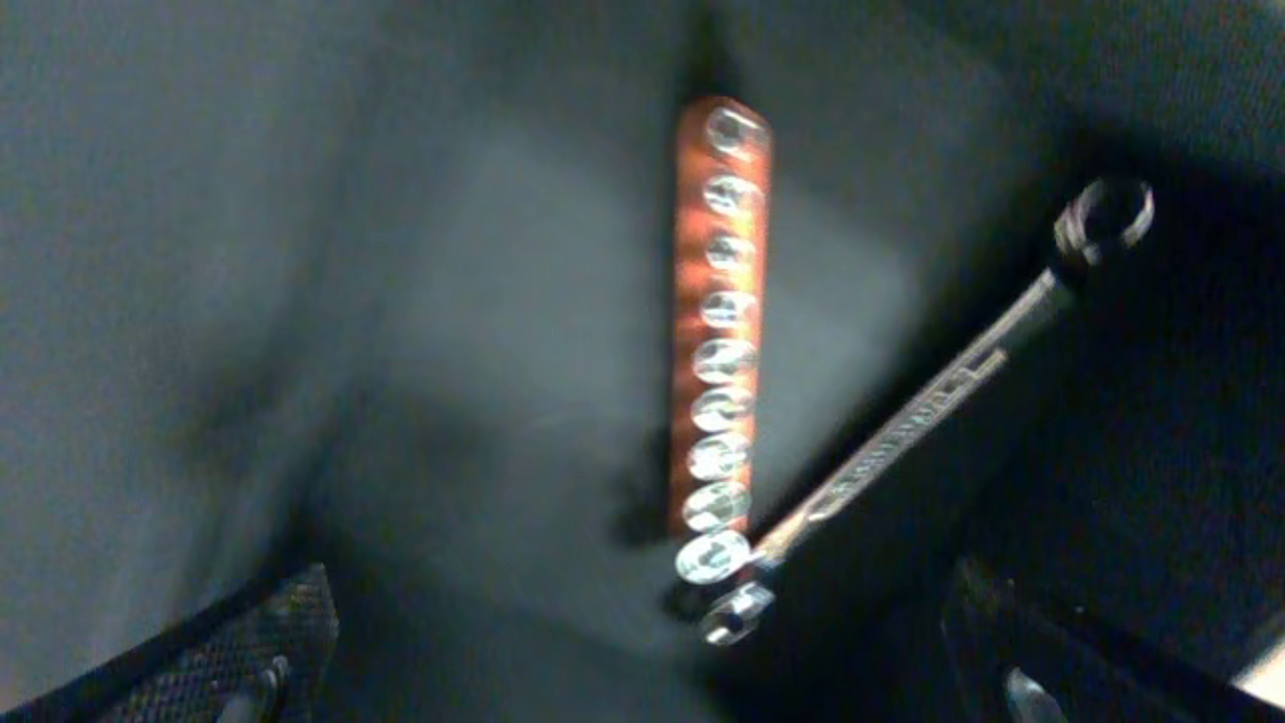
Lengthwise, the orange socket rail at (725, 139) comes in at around 11.1 cm.
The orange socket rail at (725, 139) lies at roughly 14.3 cm from the camera.
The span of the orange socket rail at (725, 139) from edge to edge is 2.1 cm.
